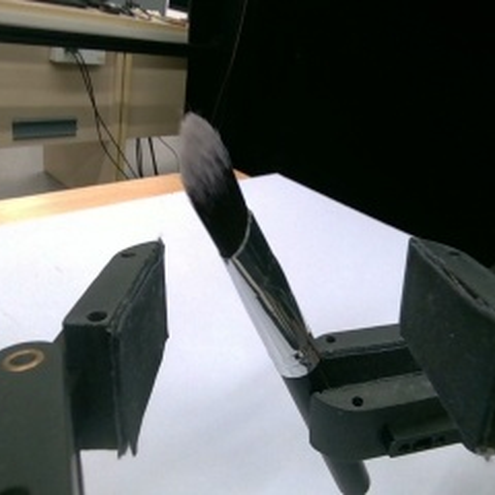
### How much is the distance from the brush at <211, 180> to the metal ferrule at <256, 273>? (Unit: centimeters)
2.2 centimeters

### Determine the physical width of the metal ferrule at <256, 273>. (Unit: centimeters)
1.0 centimeters

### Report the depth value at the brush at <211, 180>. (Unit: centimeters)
8.3 centimeters

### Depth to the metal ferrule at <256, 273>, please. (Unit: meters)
0.093 meters

